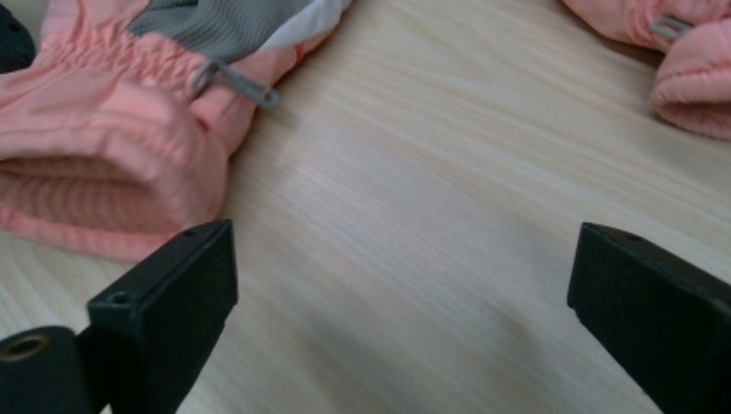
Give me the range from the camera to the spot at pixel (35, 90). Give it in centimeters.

11.3

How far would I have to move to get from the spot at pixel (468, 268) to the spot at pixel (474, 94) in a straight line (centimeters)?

8.1

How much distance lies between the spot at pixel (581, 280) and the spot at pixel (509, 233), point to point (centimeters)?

4.5

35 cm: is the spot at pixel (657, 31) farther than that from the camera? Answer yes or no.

no

